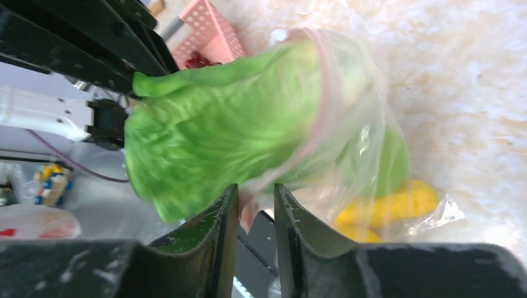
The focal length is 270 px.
(1) Determine whether the zipper seen at (332, 93) is within 2.9 cm of the end-effector fingertips.
1) Yes 2) No
Solution: 2
(2) The banana seen at (398, 202) — how far ahead of the fingertips along the approach axis?
1) 8.2 cm 2) 14.4 cm
Solution: 1
(3) Is the banana seen at (398, 202) left or right of the gripper, and by how much?
1) left 16.8 cm 2) right 16.8 cm
Solution: 2
